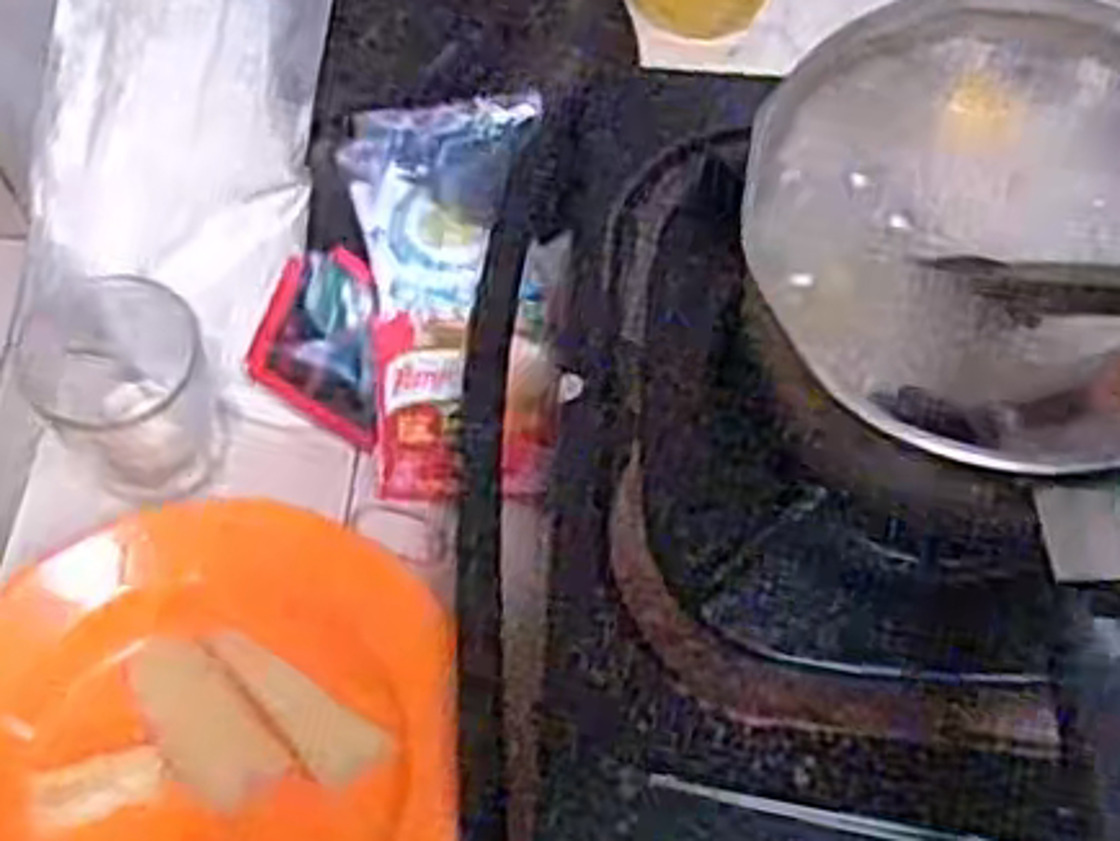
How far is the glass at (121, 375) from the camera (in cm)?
59.4
